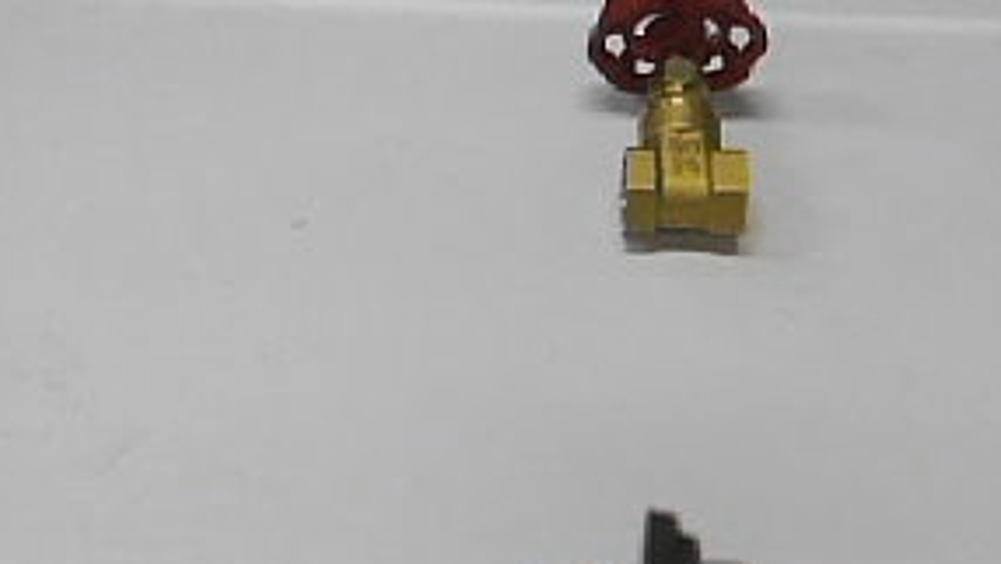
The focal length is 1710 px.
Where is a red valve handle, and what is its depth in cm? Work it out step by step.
Location: (701, 22)
Opposite edges: (588, 36), (763, 28)
Size in pixels = √((763 - 588)² + (36 - 28)²) = 175 px
Real size ≈ 5.1 cm
Distance = focal length · real size / size in pixels = 1710 · 5.1 / 175 = 49.8 cm
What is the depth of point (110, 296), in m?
0.46
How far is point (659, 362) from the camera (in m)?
0.45
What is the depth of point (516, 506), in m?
0.41
